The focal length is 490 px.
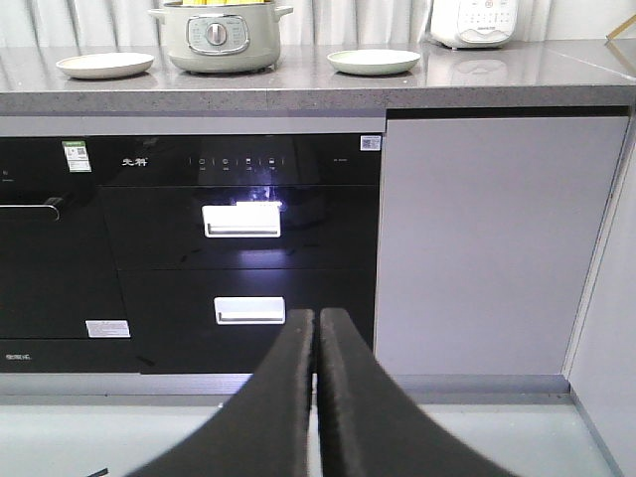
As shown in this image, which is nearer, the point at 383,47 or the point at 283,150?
the point at 283,150

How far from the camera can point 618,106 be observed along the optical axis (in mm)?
925

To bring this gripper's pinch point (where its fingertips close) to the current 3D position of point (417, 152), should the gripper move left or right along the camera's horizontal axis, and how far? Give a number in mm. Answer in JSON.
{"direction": "right", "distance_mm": 198}

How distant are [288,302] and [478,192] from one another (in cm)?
49.3

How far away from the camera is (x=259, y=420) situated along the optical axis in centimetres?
7.1

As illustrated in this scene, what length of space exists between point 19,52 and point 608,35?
1715 millimetres

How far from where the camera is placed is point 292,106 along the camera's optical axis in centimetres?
92.9

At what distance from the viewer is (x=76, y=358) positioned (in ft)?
4.09

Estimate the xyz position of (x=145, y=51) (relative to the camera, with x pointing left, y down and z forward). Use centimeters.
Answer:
(48.3, -48.6, 139.4)

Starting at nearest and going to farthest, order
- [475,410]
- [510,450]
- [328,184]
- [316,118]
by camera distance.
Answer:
[316,118], [328,184], [510,450], [475,410]

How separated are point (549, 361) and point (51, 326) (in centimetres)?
121.3

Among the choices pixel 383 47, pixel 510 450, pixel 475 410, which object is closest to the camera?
pixel 510 450

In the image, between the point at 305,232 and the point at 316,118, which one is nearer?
the point at 316,118

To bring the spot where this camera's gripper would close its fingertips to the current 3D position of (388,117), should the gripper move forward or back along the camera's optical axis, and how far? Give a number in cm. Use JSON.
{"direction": "forward", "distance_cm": 82.9}

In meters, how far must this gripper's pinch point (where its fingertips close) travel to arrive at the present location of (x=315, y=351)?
0.02

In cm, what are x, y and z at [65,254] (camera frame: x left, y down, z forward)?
(56.0, 6.9, 110.2)

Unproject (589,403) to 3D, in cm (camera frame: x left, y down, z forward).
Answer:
(-61.6, 40.9, 112.6)

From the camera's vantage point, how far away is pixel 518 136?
0.96m

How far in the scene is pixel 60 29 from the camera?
1.49 m

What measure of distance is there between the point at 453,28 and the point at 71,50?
1066 mm

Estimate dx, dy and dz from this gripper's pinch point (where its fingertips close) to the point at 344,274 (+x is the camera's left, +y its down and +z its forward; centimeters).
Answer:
(-6.1, 8.7, 99.9)

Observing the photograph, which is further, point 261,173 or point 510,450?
point 510,450

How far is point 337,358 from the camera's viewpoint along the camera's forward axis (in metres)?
0.09

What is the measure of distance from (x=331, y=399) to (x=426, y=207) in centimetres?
97.5

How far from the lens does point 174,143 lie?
98.3cm

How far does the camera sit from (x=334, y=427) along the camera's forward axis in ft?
0.27

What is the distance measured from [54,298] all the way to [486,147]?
1.01 meters
